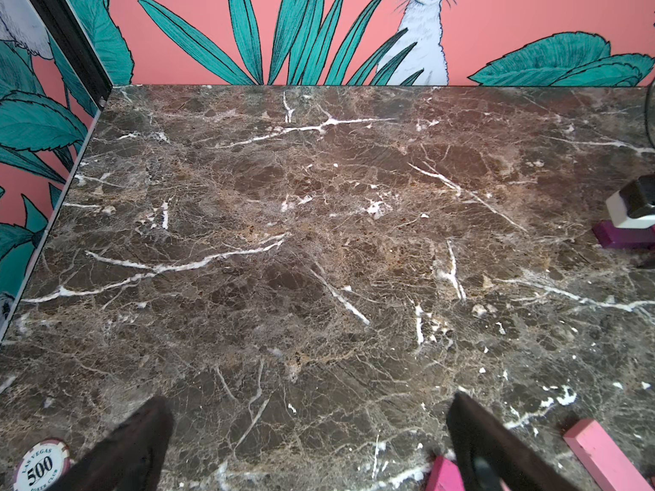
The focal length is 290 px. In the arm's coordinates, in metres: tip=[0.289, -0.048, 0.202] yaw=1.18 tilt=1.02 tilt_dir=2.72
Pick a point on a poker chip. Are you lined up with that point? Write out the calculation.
Poker chip: pixel (41, 464)
Spot straight below the gripper: (299, 424)
Error right in the picture ≈ -0.211 m
Error up in the picture ≈ -0.028 m
Picture right, in the arm's axes = (cos(yaw), sin(yaw)) = (cos(1.18), sin(1.18)) = (0.381, 0.925)
Picture up, in the arm's axes = (-sin(yaw), cos(yaw)) = (-0.925, 0.381)
Move = error right * picture right + error up * picture up = -0.211 * (0.381, 0.925) + (-0.028) * (-0.925, 0.381) = (-0.054, -0.206) m
New position = tip + move = (0.289, -0.048) + (-0.054, -0.206) = (0.235, -0.254) m
Length of the move = sqrt((-0.054)^2 + (-0.206)^2) = 0.213 m
Lined up (within 0.02 m)? 0.213 >= 0.02, so no
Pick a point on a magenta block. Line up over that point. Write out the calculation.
Magenta block: pixel (441, 486)
Spot straight below the gripper: (299, 424)
Error right in the picture ≈ 0.114 m
Error up in the picture ≈ -0.041 m
Picture right, in the arm's axes = (cos(yaw), sin(yaw)) = (cos(1.18), sin(1.18)) = (0.381, 0.925)
Picture up, in the arm's axes = (-sin(yaw), cos(yaw)) = (-0.925, 0.381)
Move = error right * picture right + error up * picture up = 0.114 * (0.381, 0.925) + (-0.041) * (-0.925, 0.381) = (0.081, 0.090) m
New position = tip + move = (0.289, -0.048) + (0.081, 0.090) = (0.370, 0.042) m
Length of the move = sqrt(0.081^2 + 0.090^2) = 0.121 m
Lined up before the move (within 0.02 m)? 0.121 >= 0.02, so no
